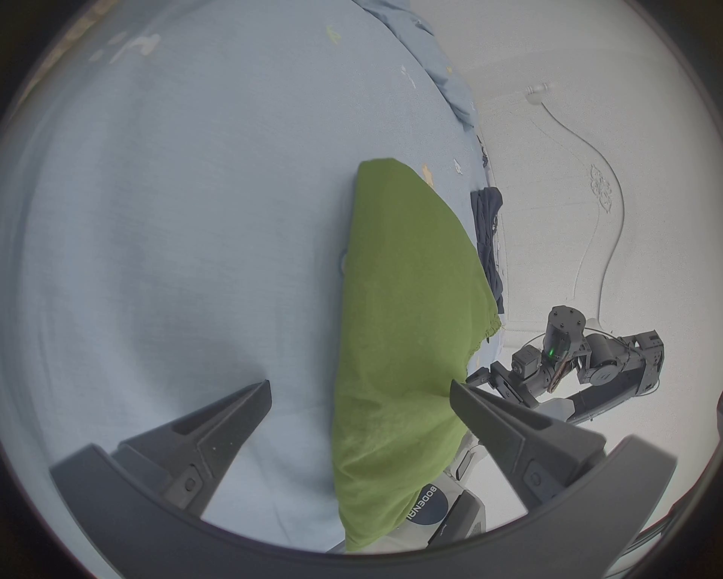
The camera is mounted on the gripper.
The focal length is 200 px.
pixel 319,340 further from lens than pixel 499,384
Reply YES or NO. NO
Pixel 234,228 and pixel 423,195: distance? Somewhere around 0.116 m.
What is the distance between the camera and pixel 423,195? It's 0.121 m away.
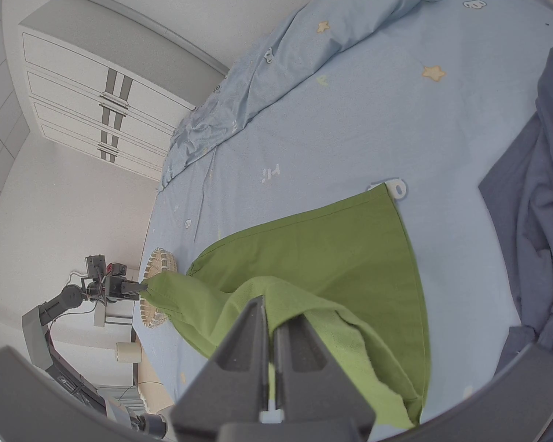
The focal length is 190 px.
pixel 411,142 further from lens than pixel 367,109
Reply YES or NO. NO
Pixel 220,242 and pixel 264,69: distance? Somewhere around 0.480 m.
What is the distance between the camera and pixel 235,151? It's 0.519 m away.
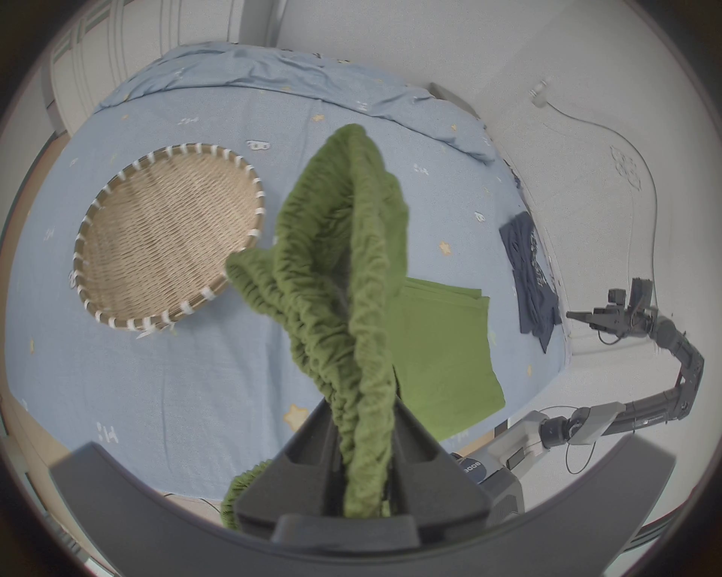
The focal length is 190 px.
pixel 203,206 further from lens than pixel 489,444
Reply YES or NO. NO
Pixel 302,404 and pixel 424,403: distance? Somewhere around 0.187 m.
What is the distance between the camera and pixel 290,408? It's 0.225 m away.
